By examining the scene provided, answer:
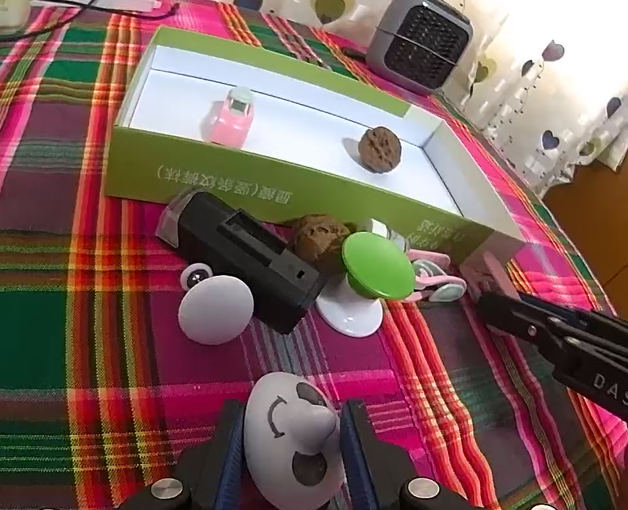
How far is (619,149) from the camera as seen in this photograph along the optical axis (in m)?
0.82

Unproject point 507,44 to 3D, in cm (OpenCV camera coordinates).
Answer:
(37.7, -42.3, 65.4)

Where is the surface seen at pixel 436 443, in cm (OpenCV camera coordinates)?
(5.2, 7.6, 14.8)

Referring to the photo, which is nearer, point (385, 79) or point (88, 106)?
point (88, 106)

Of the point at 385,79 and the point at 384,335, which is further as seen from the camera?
the point at 385,79

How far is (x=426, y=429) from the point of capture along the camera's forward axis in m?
0.15

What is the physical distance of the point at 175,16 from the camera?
1.206 ft

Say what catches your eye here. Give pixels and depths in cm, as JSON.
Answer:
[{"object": "white ball", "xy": [212, 312], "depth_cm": 12.4}, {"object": "box", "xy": [266, 183], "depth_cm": 17.2}]

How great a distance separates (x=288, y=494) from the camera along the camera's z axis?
0.10 meters

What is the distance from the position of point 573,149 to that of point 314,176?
38.50 inches

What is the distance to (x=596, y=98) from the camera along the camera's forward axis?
29.52 inches

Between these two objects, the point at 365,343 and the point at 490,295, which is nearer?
the point at 365,343

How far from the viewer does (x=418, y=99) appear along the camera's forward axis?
1.616 feet

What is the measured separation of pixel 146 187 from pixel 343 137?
0.558 feet

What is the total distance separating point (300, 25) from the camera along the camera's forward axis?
522 mm

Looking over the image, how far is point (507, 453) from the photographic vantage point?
161mm

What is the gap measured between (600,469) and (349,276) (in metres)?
0.21

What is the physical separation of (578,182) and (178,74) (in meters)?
1.07
